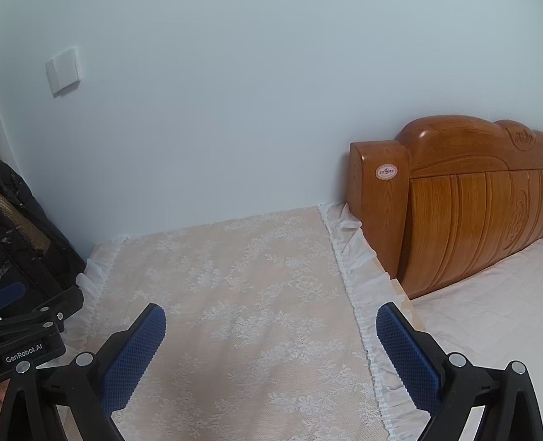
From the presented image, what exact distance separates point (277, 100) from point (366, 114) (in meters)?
0.219

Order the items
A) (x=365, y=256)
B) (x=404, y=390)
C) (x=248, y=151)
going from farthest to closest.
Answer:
(x=248, y=151) > (x=365, y=256) > (x=404, y=390)

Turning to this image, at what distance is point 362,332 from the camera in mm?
377

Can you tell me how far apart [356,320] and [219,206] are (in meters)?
0.422

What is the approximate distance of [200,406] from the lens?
0.297 metres

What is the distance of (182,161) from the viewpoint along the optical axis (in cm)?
55.3

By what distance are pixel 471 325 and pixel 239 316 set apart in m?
0.769

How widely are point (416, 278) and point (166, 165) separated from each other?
2.448ft

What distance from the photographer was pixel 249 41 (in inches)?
16.62

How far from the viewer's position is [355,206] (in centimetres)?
59.7

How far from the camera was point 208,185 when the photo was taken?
0.601 metres

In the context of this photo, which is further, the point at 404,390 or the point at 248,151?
the point at 248,151

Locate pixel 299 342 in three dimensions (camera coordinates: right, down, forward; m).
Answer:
(0.046, 0.199, 0.382)

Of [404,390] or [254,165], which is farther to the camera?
[254,165]

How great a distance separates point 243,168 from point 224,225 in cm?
15.5

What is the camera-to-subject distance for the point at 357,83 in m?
0.500

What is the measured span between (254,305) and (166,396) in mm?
232

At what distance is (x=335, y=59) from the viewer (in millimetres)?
464

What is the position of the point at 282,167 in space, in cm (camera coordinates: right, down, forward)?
(2.7, -12.7, 60.6)

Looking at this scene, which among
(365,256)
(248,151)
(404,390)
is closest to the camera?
(404,390)

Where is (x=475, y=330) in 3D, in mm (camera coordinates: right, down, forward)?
(681, 353, 585)

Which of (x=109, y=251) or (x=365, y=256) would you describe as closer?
(x=365, y=256)

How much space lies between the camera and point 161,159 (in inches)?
21.29
